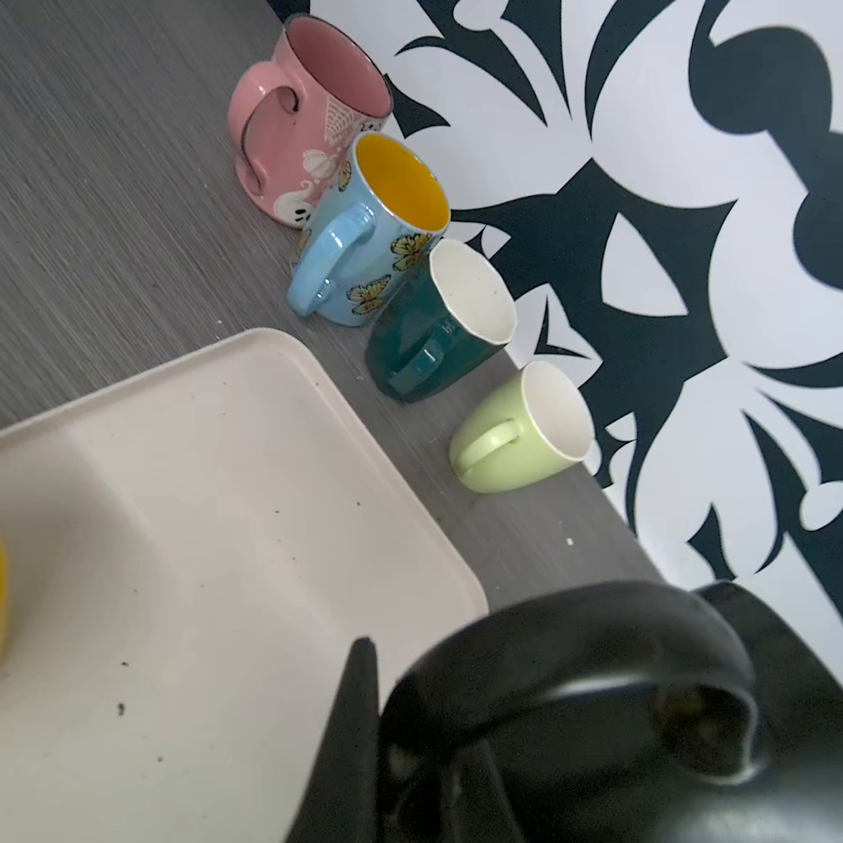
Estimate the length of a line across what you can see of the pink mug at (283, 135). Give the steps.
Physical size ≈ 13.6 cm
Edge pixels: (243, 187), (355, 45)
Apparent size = √((355 - 243)² + (187 - 45)²) = 181 px
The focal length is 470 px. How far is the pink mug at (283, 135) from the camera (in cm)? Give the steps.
Distance = focal length × physical size / apparent size = 470 × 13.6 / 181 = 35.3 cm
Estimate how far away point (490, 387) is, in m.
0.505
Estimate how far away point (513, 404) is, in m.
0.350
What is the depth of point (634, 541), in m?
0.558
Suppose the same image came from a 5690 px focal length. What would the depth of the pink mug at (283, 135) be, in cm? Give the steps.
Distance = focal length × physical size / apparent size = 5690 × 13.6 / 181 = 427.5 cm
